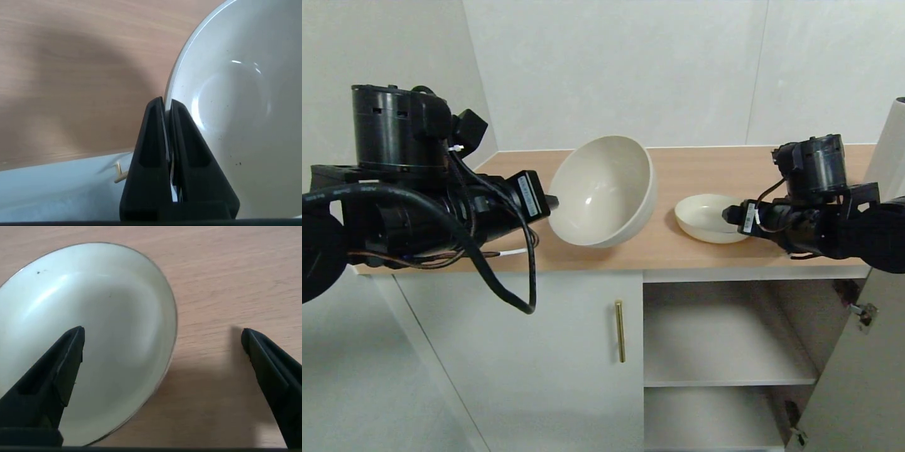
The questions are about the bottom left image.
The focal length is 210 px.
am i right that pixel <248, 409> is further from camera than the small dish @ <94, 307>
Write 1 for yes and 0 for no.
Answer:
0
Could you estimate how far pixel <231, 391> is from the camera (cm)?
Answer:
13.8 cm
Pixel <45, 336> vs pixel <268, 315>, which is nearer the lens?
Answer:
pixel <268, 315>
